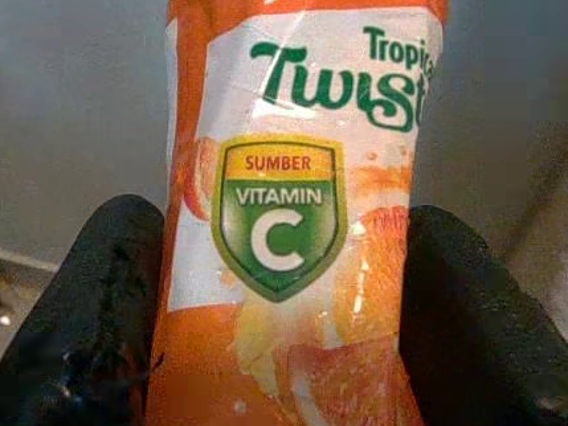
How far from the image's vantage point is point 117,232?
8.2 centimetres

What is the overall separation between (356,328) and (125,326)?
0.029m

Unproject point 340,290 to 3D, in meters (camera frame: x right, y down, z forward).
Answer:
(0.007, 0.010, 0.071)

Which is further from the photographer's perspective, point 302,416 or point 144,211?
point 144,211

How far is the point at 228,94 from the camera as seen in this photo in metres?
0.075

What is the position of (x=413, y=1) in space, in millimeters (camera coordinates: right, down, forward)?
(19, -31, 80)

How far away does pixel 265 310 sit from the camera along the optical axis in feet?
0.228

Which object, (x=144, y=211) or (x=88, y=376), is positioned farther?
(x=144, y=211)

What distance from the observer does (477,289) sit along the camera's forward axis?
0.248 ft

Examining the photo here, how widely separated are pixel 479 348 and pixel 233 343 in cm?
3.0

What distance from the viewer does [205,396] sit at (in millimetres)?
68

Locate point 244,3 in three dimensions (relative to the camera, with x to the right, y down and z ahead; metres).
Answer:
(-0.006, -0.030, 0.076)

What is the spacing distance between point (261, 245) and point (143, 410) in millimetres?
25

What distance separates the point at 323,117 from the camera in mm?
74

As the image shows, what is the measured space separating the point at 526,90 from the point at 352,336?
39.7 centimetres

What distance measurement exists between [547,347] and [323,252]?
0.028 m

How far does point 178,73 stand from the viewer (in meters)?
0.085

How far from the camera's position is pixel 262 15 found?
0.075 meters

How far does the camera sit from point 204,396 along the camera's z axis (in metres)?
0.068
